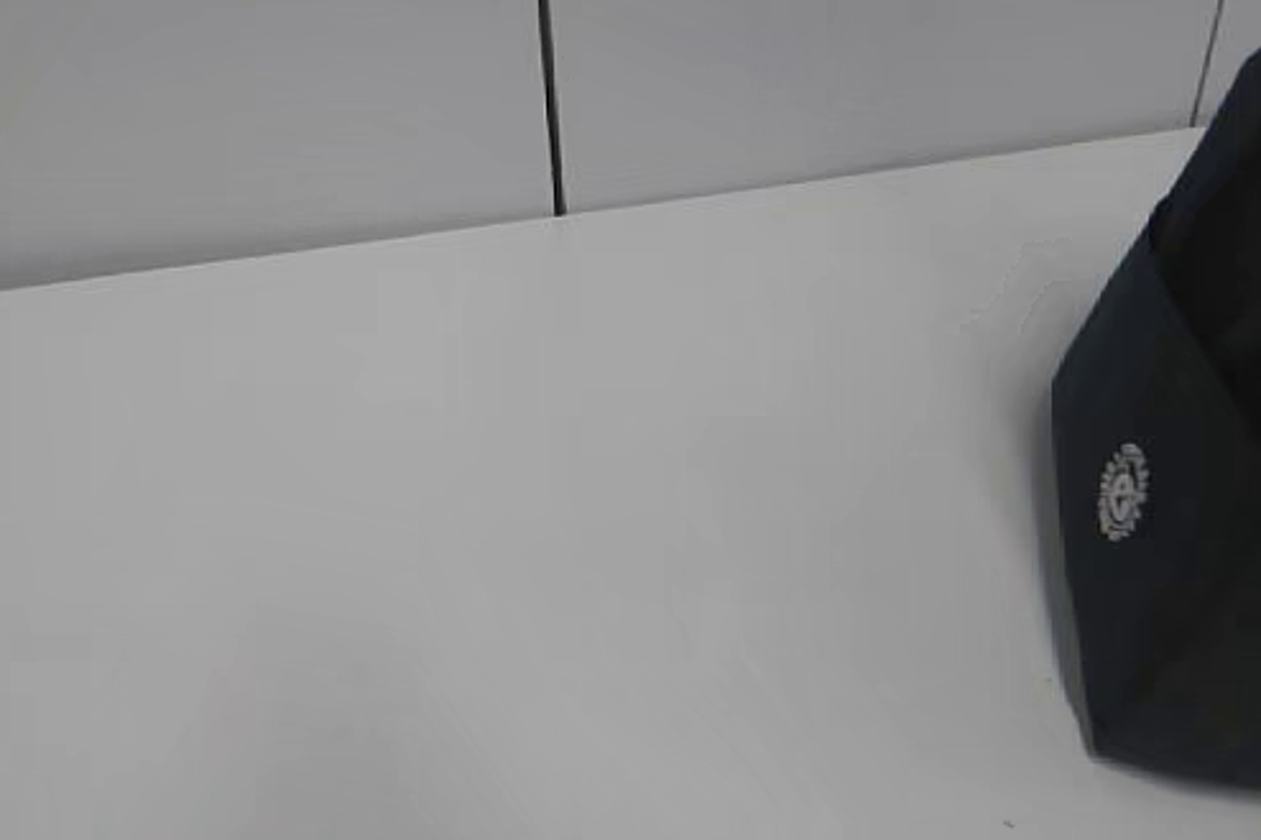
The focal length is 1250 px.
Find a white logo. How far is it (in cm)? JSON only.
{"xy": [1124, 483], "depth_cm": 40.9}
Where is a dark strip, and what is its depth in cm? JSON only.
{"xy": [550, 98], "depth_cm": 62.7}
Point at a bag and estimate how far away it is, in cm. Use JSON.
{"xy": [1226, 386], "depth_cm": 36.1}
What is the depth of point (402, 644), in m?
0.454
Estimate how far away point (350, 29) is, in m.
0.591
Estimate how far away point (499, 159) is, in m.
0.647
